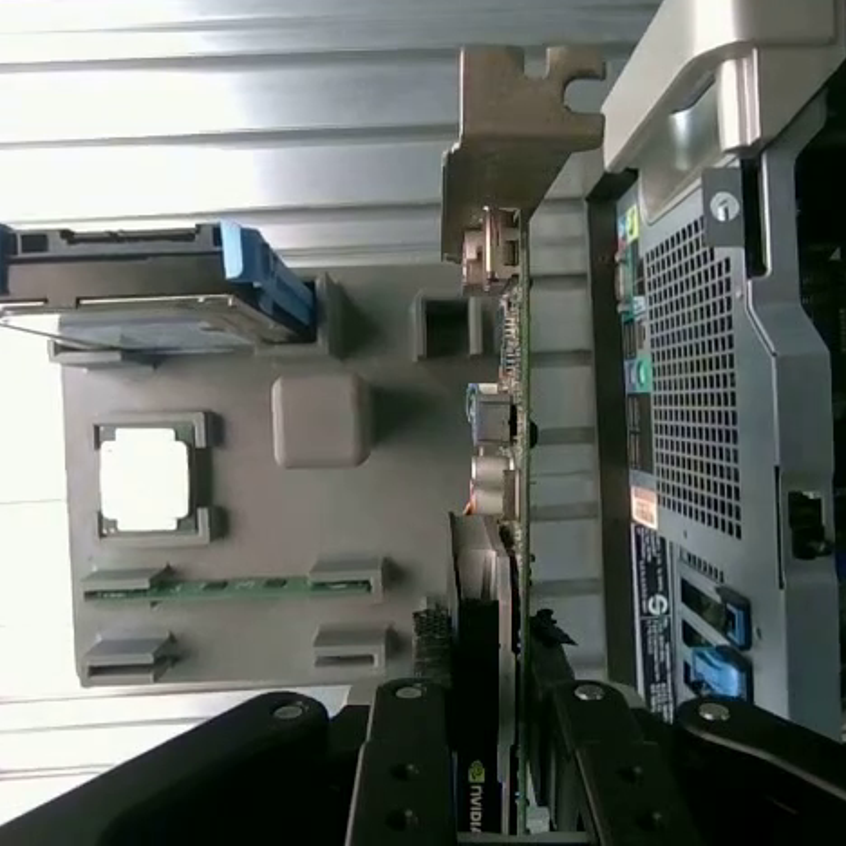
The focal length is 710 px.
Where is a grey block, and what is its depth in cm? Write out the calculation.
Pixel: (320, 411)
Edges: (273, 420), (371, 420)
Size in pixels = 371 - 273 = 98 px
Real size ≈ 3.0 cm
Depth = focal length × real size / size in pixels = 710 × 3.0 / 98 = 21.7 cm
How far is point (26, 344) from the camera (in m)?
0.365
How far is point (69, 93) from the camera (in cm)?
36.4
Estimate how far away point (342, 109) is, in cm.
36.6
